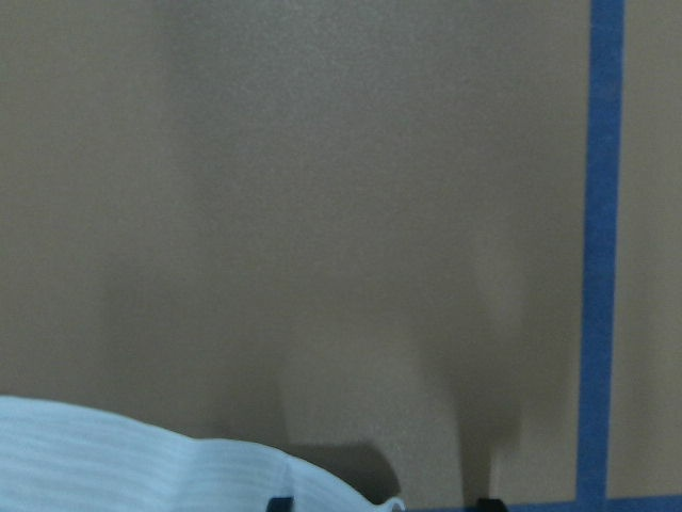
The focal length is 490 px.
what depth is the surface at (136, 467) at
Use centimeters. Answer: The camera is 14.9 centimeters from the surface at (136, 467).
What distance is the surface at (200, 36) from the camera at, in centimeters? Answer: Roughly 13.9 centimeters from the viewpoint.
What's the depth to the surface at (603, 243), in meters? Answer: I'd say 0.149 meters.
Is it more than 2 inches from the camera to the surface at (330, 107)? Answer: Yep.
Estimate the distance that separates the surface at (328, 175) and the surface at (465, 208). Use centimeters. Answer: The distance is about 4.2 centimeters.
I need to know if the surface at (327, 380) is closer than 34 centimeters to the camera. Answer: Yep.
